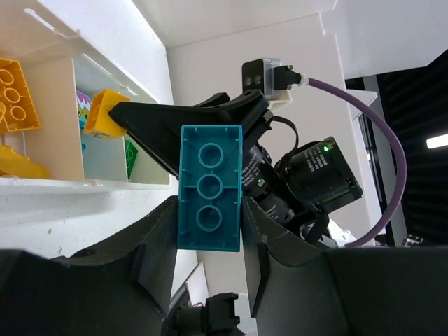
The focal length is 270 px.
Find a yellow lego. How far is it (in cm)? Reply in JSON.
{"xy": [100, 125], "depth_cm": 19.1}
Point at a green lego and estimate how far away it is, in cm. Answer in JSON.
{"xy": [131, 150], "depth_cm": 40.7}
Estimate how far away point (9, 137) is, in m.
0.255
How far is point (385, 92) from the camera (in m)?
3.866
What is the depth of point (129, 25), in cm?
60.0
